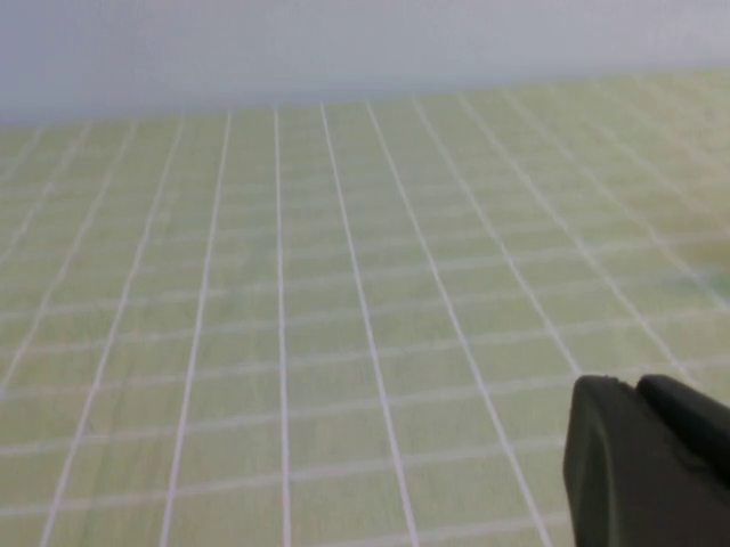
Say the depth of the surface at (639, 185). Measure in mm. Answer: 545 mm
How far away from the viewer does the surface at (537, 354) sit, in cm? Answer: 37.7 cm
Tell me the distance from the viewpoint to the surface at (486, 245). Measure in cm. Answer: 48.5 cm
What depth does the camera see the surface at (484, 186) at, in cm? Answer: 57.0 cm
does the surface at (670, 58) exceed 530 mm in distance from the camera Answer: yes
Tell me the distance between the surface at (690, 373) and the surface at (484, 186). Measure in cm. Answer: 25.8 cm
